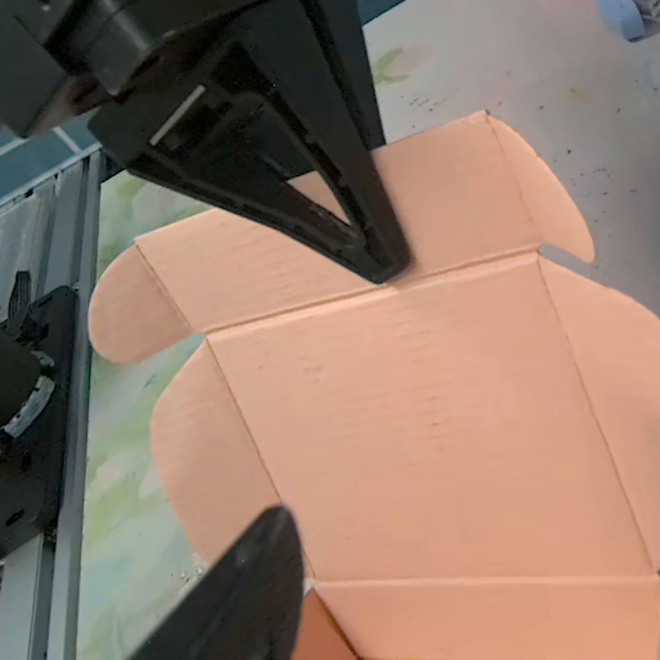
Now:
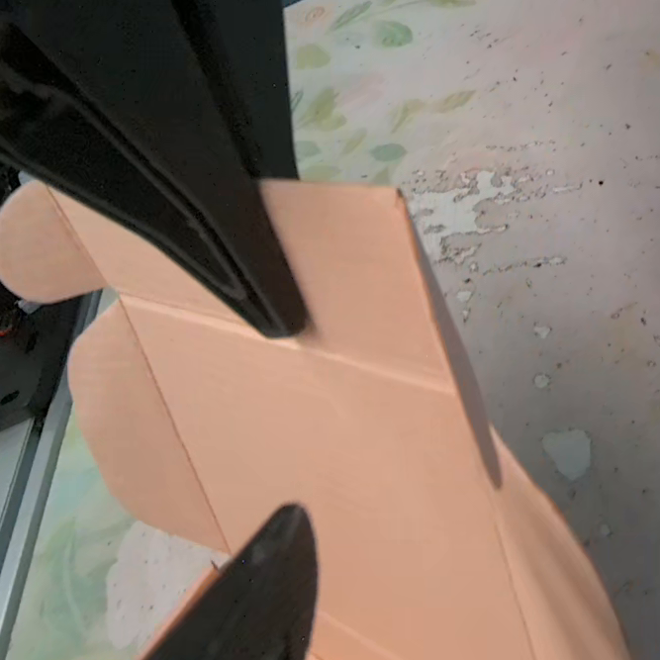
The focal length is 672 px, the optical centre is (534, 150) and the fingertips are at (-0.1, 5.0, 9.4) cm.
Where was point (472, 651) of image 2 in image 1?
[554, 526]
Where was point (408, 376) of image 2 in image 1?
[498, 265]
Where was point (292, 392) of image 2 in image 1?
[385, 340]
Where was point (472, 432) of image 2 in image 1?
[555, 292]
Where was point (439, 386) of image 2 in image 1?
[524, 259]
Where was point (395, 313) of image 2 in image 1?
[488, 211]
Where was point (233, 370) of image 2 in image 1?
[325, 350]
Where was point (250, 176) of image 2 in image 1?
[365, 148]
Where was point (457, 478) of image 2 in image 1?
[541, 348]
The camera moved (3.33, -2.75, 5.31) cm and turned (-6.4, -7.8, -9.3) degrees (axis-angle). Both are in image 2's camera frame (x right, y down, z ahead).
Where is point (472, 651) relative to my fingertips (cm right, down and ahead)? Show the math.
Match in image 1: (554, 526)
Lens distortion: small
Corrected for the turn = (554, 526) rotated by (6.4, 7.8, 9.3) degrees = (590, 441)
Shift in y = 441 − 651 = -210 px
Pixels from centre = 441 − 150 = 291 px
Depth = (focal length × move down − pixels from centre × move ahead) ÷ shift = (672 × (-2.75) − 291 × 5.31) ÷ (-210) = (-1848 − 1545.21) ÷ (-210) = -3393.21 ÷ (-210) = 16.2 cm
Right of the camera ≈ -1.5 cm
Down from the camera ≈ 11.3 cm
Offset = (right, down, depth) − fingertips = (-1.5, 11.3, 16.2) − (-0.1, 5.0, 9.4) = (-1.4, 6.3, 6.8) cm
Between the fingers? no
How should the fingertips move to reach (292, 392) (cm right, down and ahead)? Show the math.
Match in image 1: (385, 340)
Lens distortion: small
Corrected for the turn = (385, 340) rotated by (6.4, 7.8, 9.3) degrees = (459, 240)
Shift in x = 459 − 292 = 167 px
Pixels from centre = 459 − 534 = -75 px
Depth = (focal length × move right − pixels from centre × move ahead) ÷ shift = (672 × 3.33 − (-75) × 5.31) ÷ 167 = (2237.76 − (-398.25)) ÷ 167 = 2636.01 ÷ 167 = 15.8 cm
Right of the camera ≈ -5.7 cm
Down from the camera ≈ 5.3 cm
Offset = (right, down, depth) − fingertips = (-5.7, 5.3, 15.8) − (-0.1, 5.0, 9.4) = (-5.6, 0.3, 6.4) cm
Between the fingers? no
